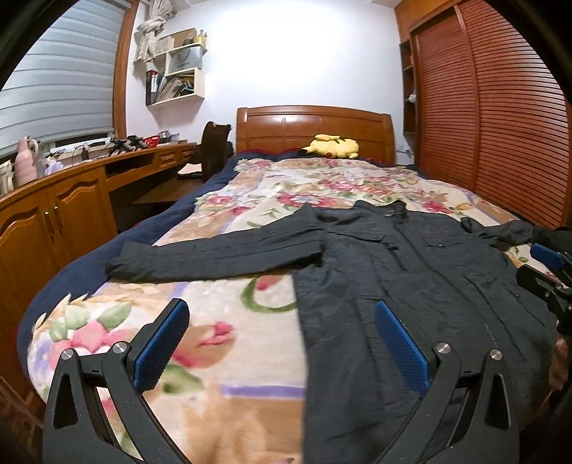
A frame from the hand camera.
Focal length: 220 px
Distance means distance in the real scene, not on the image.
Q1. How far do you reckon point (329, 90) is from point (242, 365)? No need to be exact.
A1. 2093 mm

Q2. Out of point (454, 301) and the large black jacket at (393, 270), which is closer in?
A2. point (454, 301)

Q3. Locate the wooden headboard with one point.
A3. (315, 125)

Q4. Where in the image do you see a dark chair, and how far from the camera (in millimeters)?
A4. (211, 149), 1191 mm

